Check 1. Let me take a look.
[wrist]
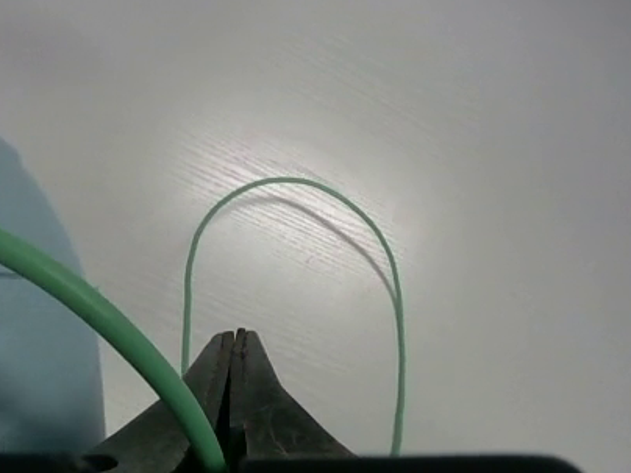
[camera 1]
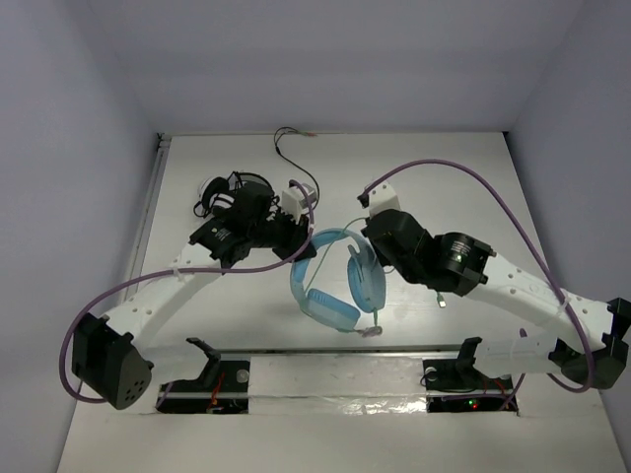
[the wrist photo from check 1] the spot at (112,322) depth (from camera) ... 2.9 inches
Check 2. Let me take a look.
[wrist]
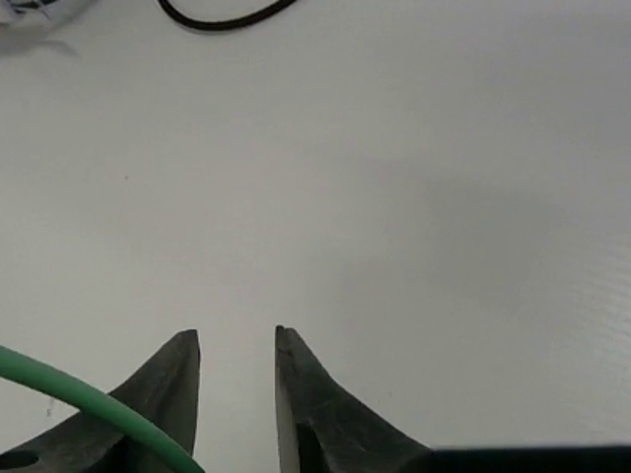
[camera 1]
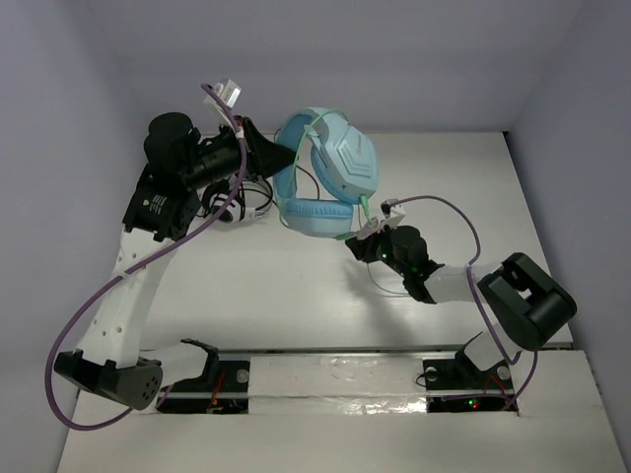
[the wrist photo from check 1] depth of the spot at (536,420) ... 17.9 inches
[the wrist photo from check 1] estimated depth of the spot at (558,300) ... 18.6 inches
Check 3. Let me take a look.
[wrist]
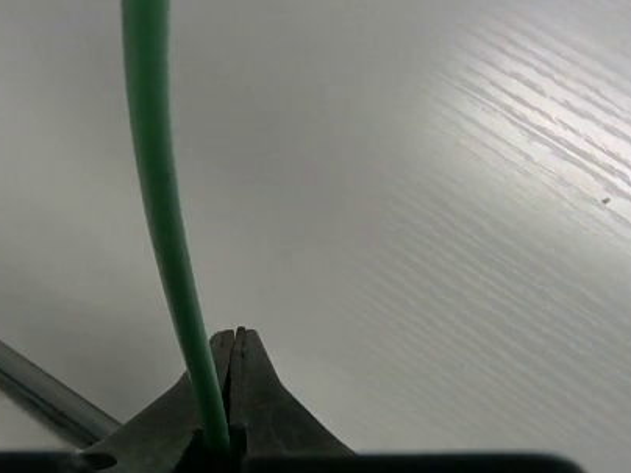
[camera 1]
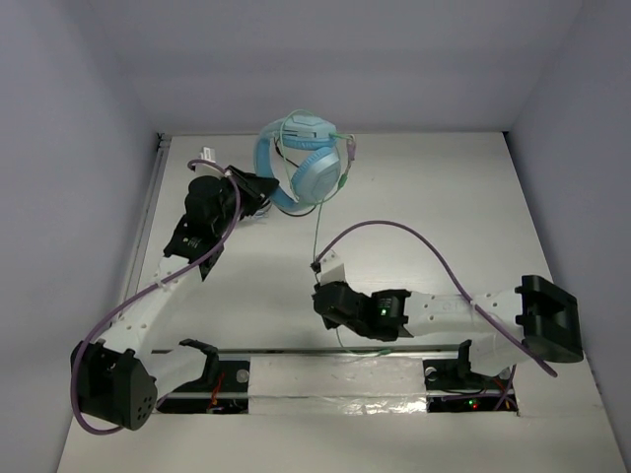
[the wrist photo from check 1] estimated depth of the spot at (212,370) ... 4.4 inches
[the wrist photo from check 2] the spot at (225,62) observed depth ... 11.1 inches
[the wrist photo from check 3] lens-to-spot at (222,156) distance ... 9.0 inches
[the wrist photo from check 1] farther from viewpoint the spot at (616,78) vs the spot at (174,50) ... the spot at (616,78)
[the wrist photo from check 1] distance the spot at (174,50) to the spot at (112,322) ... 14.1 inches
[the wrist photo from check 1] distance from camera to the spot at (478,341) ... 17.6 inches
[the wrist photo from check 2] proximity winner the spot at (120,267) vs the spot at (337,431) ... the spot at (337,431)
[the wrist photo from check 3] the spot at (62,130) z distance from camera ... 9.1 inches
